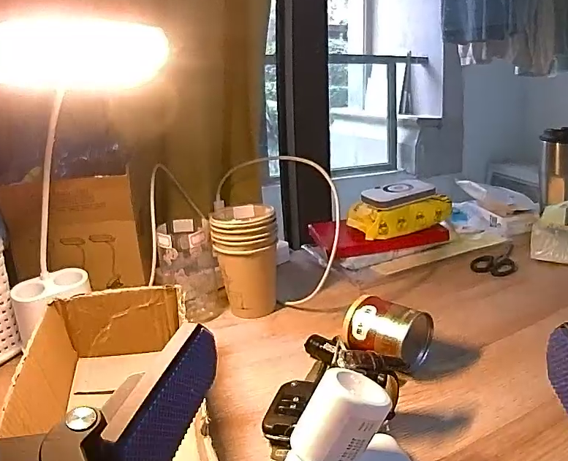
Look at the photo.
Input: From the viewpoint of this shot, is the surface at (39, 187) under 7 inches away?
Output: no
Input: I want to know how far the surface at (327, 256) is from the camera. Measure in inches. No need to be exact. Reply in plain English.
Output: Relative to the camera, the surface at (327, 256) sits at a depth of 23 inches.
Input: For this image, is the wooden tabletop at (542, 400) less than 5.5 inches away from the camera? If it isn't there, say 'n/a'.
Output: no
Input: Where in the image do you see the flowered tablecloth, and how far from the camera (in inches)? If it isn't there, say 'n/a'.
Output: n/a
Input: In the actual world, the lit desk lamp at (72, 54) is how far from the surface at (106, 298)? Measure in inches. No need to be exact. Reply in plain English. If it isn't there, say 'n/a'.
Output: The segment joining the lit desk lamp at (72, 54) and the surface at (106, 298) has a length of 8 inches.
